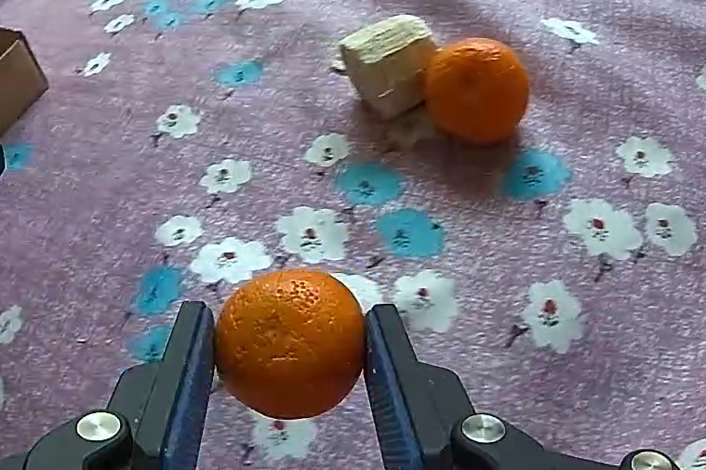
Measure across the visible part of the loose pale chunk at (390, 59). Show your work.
Actual size ~ 3.5 cm
Opposite edges: (376, 23), (411, 111)
Size in pixels = sqrt((411 - 376)**2 + (111 - 23)**2) = 95 px
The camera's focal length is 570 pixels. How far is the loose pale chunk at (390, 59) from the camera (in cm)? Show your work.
Distance from the camera = focal length * actual size / size in pixels = 570 * 3.5 / 95 = 21.0 cm
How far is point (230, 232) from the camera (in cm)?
20.2
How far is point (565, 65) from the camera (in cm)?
19.9
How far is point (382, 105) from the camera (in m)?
0.21
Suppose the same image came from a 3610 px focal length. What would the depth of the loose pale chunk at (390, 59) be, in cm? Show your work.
Distance from the camera = focal length * actual size / size in pixels = 3610 * 3.5 / 95 = 133.0 cm
